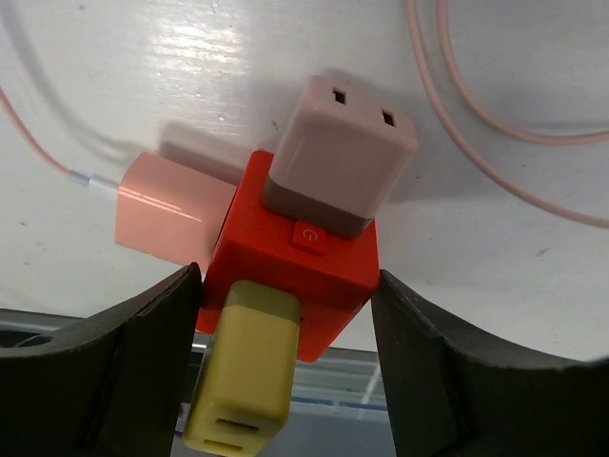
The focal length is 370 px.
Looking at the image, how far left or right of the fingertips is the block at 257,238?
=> left: 0.9 cm
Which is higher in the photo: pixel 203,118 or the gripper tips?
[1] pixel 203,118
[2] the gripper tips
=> [1] pixel 203,118
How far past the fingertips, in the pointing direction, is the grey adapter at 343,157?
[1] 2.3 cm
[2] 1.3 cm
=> [2] 1.3 cm
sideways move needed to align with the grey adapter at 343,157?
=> right: 1.8 cm
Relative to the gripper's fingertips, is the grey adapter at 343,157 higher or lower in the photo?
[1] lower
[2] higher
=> [2] higher
